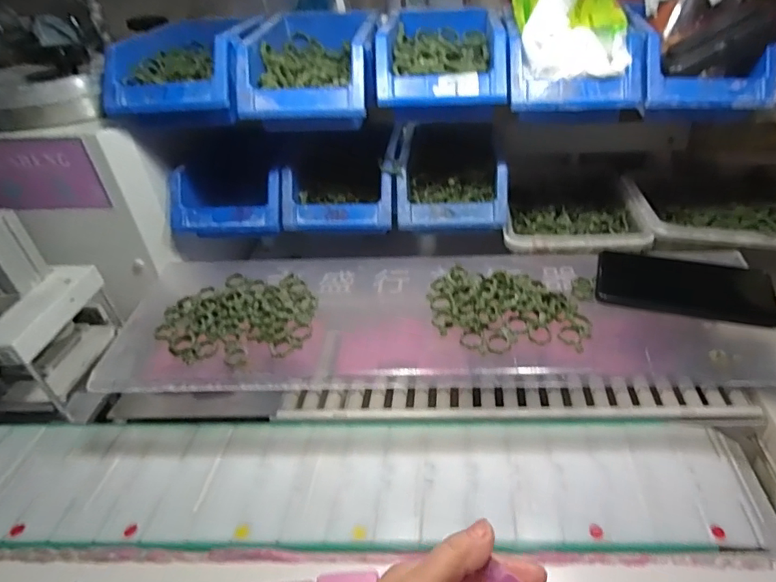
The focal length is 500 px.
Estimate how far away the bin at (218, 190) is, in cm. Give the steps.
Edge pixels: (169, 183), (279, 183)
Actual span: about 13.8 cm
Span in pixels = 279 - 169 = 110 px
Depth = focal length * actual span / span in pixels = 500 * 13.8 / 110 = 62.7 cm
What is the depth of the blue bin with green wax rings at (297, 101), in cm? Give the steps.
Edge pixels: (236, 70), (369, 70)
Actual span: about 14.4 cm
Span in pixels = 369 - 236 = 133 px
Depth = focal length * actual span / span in pixels = 500 * 14.4 / 133 = 54.1 cm
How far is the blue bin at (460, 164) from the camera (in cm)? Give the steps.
Edge pixels: (395, 178), (508, 178)
Actual span: about 13.6 cm
Span in pixels = 508 - 395 = 113 px
Depth = focal length * actual span / span in pixels = 500 * 13.6 / 113 = 60.2 cm
